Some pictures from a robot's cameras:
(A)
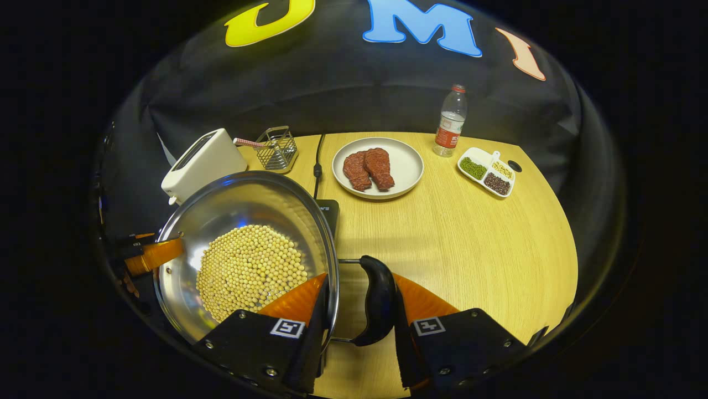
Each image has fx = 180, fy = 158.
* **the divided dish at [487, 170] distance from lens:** 14 inches
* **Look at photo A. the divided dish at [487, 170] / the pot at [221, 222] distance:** 23 inches
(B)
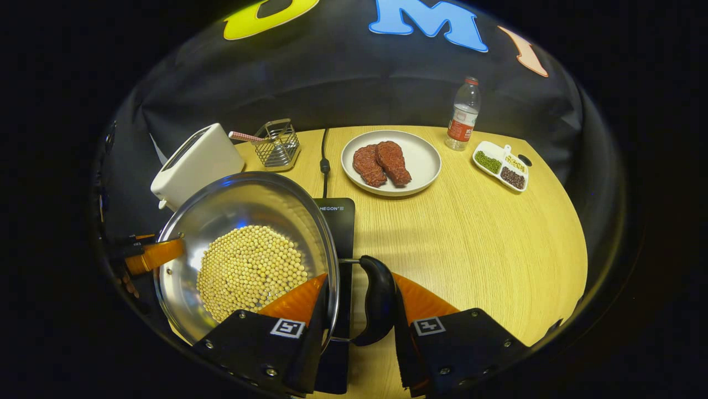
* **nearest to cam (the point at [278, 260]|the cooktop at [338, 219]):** the point at [278, 260]
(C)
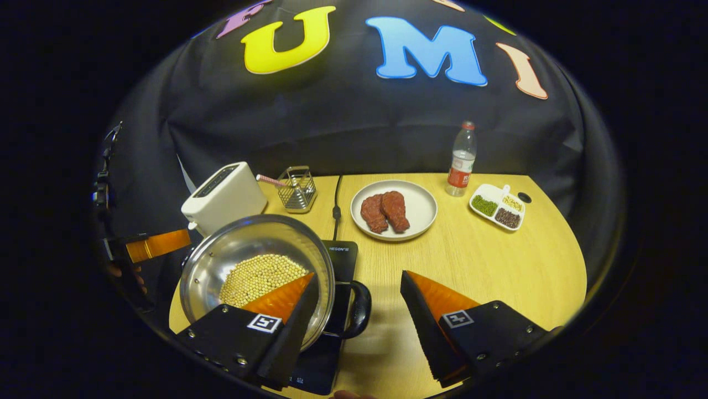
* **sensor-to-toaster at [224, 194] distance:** 12 inches
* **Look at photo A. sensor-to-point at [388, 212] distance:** 13 inches
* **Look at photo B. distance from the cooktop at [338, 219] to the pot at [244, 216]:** 6 inches
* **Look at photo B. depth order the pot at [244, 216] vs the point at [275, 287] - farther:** the pot at [244, 216]
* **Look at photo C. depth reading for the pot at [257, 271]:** 9 inches
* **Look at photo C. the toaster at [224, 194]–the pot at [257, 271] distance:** 8 inches
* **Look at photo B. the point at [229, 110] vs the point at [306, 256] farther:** the point at [229, 110]
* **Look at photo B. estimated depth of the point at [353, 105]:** 17 inches
